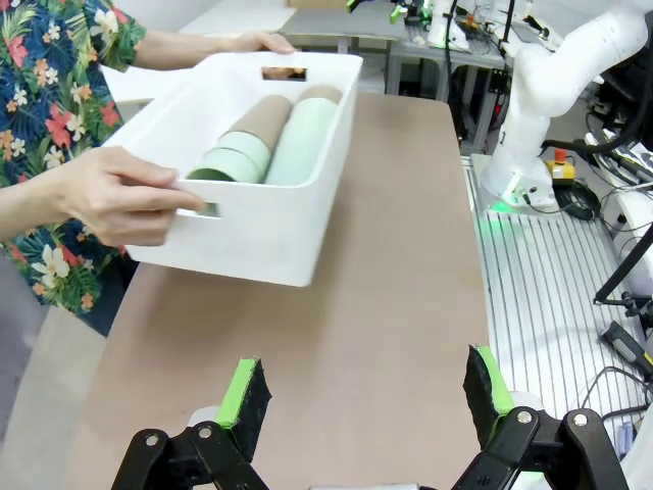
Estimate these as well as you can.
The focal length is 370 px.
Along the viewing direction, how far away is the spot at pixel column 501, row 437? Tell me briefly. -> It's roughly 78 millimeters from the lens.
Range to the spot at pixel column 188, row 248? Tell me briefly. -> That's 395 millimeters.
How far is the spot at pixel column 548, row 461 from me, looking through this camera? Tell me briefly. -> It's 80 millimeters away.
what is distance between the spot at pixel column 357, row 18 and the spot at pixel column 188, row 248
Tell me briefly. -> Straight line: 1864 millimeters.
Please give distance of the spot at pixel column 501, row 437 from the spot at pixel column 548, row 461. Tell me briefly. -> 23 millimeters or so.
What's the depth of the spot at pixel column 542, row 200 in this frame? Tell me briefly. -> I'd say 875 millimeters.
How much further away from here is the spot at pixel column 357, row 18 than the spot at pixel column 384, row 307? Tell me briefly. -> About 1167 millimeters.
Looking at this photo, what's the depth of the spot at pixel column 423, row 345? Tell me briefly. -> 524 millimeters from the camera.
